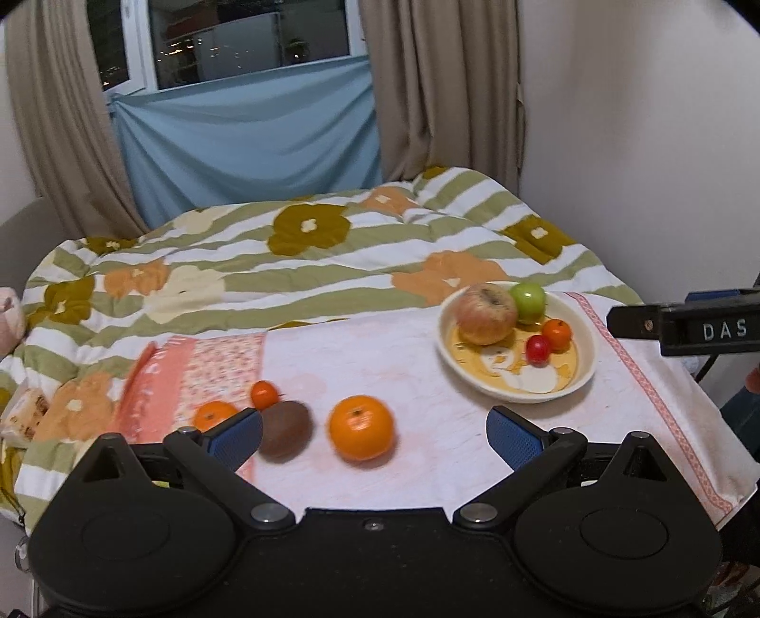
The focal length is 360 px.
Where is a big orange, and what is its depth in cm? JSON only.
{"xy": [363, 428], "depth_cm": 29.4}
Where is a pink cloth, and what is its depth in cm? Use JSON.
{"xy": [408, 361], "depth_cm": 40.9}
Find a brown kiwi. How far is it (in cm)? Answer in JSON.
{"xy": [286, 430], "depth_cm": 31.0}
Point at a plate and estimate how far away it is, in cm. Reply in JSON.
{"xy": [586, 349], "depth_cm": 36.9}
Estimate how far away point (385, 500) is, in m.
0.28
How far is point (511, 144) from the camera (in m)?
1.31
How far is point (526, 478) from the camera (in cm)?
7.3
